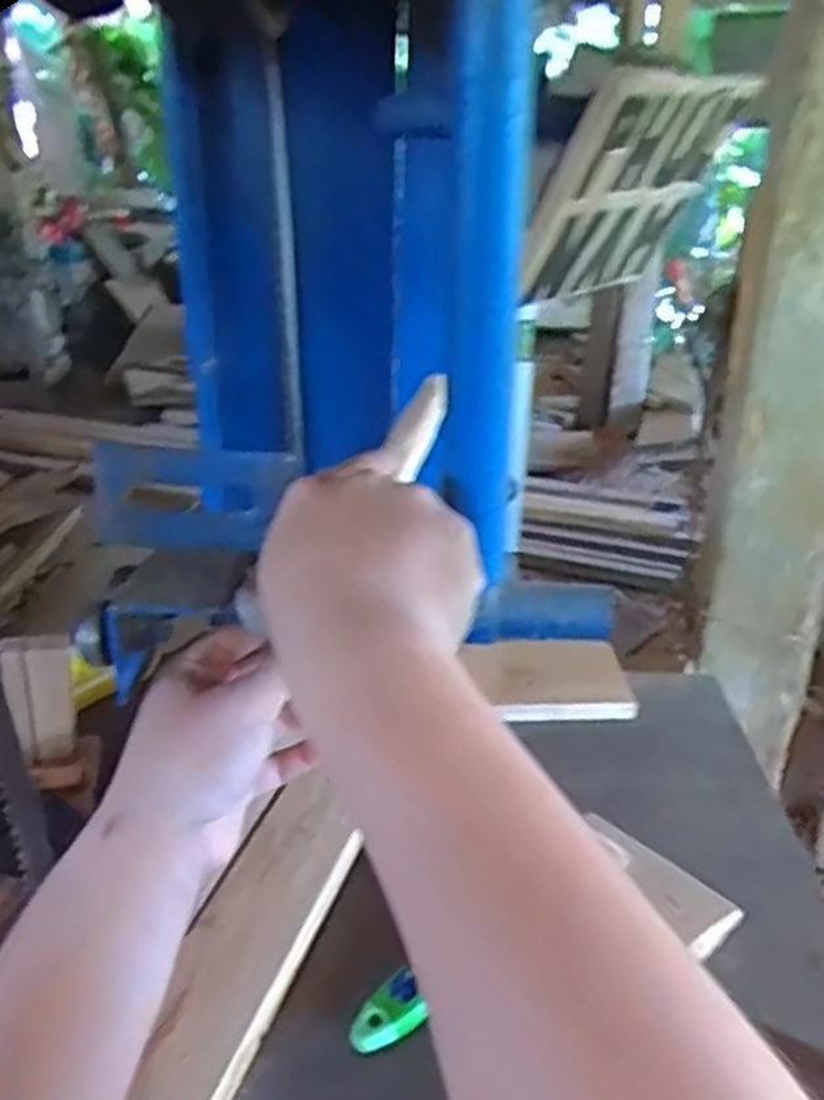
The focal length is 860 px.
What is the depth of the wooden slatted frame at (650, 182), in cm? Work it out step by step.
Endpoints: (689, 71), (542, 303)
Real span ≈ 17.2 cm
Span in the image = √((689 - 542)² + (303 - 71)²) = 275 px
Depth = focal length × real span / span in the image = 860 × 17.2 / 275 = 53.8 cm
